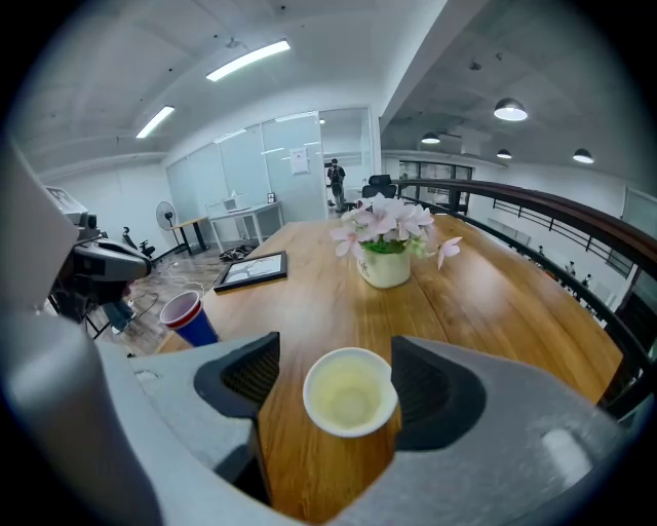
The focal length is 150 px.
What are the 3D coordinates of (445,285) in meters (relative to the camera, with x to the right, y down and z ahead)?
(0.251, 0.059, 0.298)

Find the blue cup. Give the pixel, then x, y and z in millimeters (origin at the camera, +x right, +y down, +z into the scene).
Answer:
(192,317), at (-209, 89, 178)

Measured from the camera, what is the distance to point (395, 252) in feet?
0.921

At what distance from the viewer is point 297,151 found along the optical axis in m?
2.579

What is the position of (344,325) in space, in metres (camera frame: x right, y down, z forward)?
(0.021, 0.112, 0.249)

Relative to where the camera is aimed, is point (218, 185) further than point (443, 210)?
Yes

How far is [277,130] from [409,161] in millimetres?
4689

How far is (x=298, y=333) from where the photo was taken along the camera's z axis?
0.242 m

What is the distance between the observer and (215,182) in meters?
2.895

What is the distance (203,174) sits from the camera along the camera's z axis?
280.5cm

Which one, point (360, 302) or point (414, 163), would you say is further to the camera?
point (414, 163)

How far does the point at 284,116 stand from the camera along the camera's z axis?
7.445 feet

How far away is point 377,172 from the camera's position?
2615 mm

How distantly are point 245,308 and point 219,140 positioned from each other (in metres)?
4.165

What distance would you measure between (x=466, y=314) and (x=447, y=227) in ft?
1.838

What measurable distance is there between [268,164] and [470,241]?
339.7 centimetres

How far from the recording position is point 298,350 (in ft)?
0.698

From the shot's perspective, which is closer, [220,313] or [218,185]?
[220,313]
